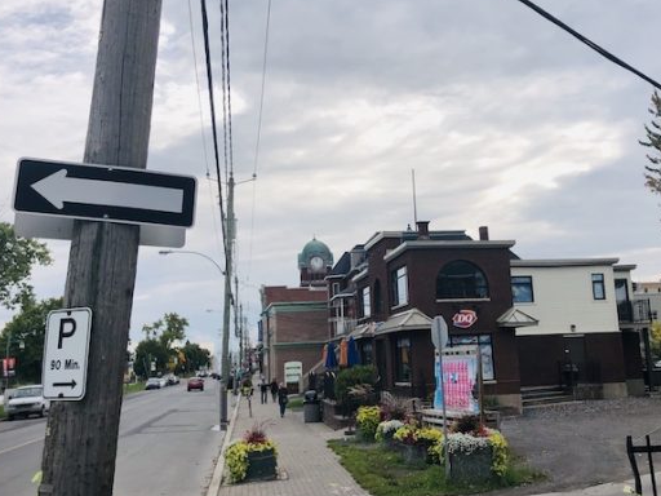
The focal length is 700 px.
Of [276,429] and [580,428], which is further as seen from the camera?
[276,429]

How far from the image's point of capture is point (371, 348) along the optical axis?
1332 inches

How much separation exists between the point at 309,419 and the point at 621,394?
1404cm

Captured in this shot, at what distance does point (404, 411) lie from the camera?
16.6 meters

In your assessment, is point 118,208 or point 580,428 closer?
point 118,208

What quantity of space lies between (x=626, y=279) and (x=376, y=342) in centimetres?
1286

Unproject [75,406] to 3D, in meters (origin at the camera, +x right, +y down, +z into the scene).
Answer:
(-1.18, 0.73, 3.31)

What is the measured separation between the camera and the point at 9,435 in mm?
27035

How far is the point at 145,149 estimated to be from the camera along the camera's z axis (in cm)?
385

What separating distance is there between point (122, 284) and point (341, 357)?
27159mm

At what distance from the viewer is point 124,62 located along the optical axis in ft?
12.5

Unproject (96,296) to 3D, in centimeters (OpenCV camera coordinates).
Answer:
(-113, 23, 345)

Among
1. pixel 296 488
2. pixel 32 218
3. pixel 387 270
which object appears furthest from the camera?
pixel 387 270

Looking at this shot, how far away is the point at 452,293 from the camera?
1099 inches

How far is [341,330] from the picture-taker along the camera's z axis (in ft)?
145

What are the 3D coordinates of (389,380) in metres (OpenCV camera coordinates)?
(2.51, 5.61, 29.66)

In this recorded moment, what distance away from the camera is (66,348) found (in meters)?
3.35

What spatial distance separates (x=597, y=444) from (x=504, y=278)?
12792 millimetres

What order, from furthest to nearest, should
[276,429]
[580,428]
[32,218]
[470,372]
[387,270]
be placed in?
[387,270], [276,429], [580,428], [470,372], [32,218]

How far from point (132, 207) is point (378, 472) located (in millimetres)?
11012

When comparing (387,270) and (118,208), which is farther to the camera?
(387,270)

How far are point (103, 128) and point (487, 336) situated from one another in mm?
25538

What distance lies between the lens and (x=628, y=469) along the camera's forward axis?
12.6 m
